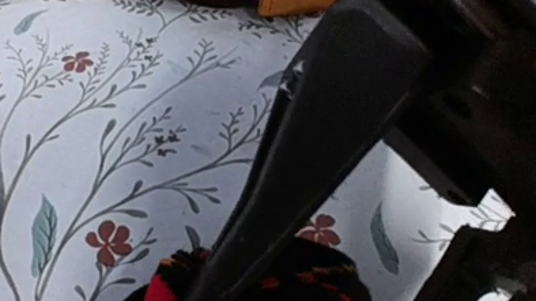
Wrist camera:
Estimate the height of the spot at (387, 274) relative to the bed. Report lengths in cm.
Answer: 0.0cm
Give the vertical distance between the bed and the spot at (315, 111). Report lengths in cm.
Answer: 8.1cm
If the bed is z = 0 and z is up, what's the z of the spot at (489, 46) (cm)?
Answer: 9.9cm
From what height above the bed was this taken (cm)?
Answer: 13.3cm
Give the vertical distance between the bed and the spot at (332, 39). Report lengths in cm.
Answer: 9.2cm
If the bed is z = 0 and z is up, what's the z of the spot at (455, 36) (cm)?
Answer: 9.5cm
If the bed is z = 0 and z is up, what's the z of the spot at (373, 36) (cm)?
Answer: 9.5cm
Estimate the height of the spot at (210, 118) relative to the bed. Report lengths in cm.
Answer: 0.0cm
